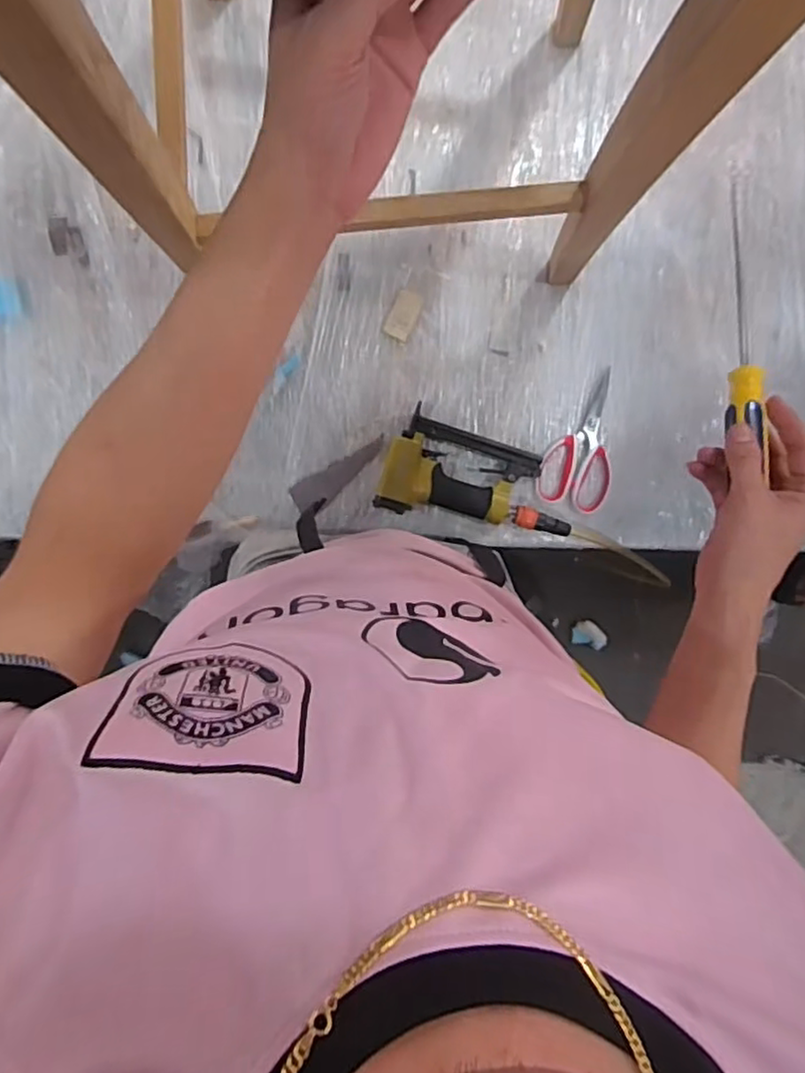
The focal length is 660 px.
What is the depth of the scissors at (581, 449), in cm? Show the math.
Edges: (610, 368), (569, 505)
True size across the line of sight ≈ 18.9 cm
Apparent size = √((610 - 569)² + (505 - 368)²) = 143 px
Depth = focal length × true size / apparent size = 660 × 18.9 / 143 = 87.2 cm
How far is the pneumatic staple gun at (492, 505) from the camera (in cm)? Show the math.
Edges: (380, 475), (572, 526)
True size across the line of sight ≈ 25.3 cm
Apparent size = √((572 - 380)² + (526 - 475)²) = 199 px
Depth = focal length × true size / apparent size = 660 × 25.3 / 199 = 83.9 cm
